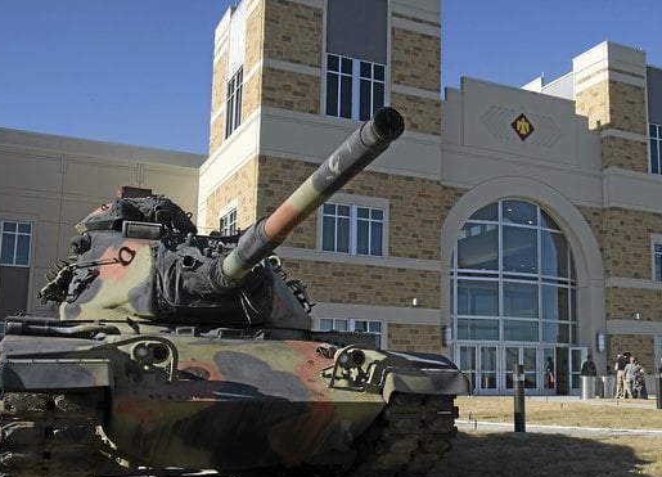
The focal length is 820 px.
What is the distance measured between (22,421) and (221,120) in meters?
23.3

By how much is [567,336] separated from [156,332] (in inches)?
974

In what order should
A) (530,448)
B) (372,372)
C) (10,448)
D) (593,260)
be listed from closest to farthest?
(10,448) → (372,372) → (530,448) → (593,260)

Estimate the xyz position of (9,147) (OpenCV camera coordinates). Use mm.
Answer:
(-10767, -3051, 28031)

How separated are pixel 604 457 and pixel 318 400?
5.33 metres

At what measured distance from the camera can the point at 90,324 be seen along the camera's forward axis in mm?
7613

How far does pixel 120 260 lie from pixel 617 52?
86.4ft

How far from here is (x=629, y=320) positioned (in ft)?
95.5

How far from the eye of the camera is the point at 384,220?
25294 mm

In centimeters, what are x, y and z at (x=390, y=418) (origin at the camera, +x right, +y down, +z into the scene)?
(48, 147, 660)

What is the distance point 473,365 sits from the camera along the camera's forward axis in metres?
28.1

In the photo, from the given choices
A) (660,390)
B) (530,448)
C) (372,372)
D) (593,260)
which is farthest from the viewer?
(593,260)

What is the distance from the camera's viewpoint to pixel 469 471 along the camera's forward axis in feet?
30.7

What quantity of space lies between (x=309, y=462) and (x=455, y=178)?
20979 millimetres

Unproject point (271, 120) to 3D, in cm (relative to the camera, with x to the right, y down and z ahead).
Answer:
(-171, -343, 2391)

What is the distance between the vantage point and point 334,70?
82.7ft

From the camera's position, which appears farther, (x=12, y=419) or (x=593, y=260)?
(x=593, y=260)

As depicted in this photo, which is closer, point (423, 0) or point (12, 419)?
point (12, 419)

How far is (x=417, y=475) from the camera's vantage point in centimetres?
699

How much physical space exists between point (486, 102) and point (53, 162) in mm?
15021

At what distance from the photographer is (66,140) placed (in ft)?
107

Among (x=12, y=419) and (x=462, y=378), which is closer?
(x=12, y=419)

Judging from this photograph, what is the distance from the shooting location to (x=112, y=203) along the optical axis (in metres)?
9.47
